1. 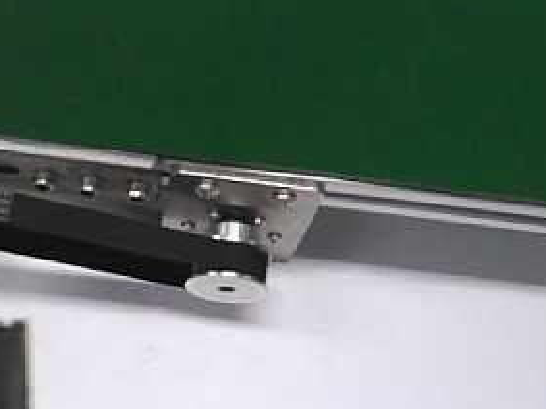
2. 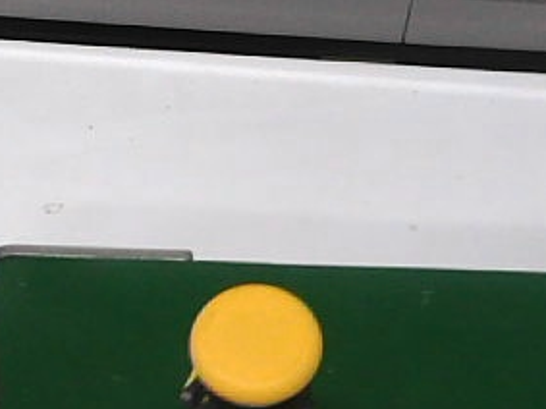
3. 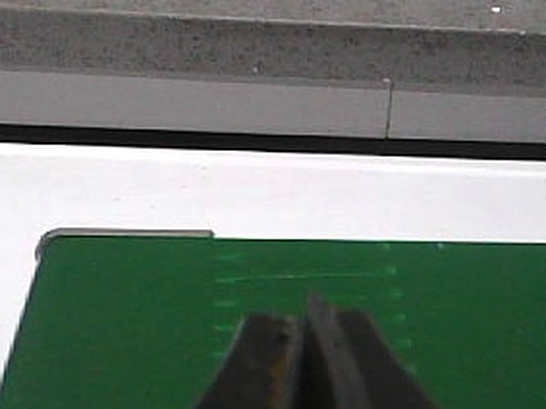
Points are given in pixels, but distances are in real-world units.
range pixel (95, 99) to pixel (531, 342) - 341 millimeters
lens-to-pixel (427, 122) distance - 626 millimeters
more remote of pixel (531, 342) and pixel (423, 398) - pixel (531, 342)
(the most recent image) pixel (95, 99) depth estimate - 620 millimeters
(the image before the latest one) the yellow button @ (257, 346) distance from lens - 269 millimeters
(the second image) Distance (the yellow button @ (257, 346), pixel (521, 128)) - 303 millimeters
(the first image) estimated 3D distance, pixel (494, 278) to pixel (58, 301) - 164 millimeters
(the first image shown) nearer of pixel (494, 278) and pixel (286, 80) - pixel (286, 80)
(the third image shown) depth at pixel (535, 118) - 624 millimeters
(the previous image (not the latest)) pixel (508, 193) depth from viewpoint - 494 millimeters
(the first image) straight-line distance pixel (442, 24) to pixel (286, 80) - 61 millimeters
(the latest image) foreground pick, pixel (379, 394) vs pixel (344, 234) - pixel (379, 394)
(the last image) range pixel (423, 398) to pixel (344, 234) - 469 millimeters
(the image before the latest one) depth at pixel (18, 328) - 359 millimeters
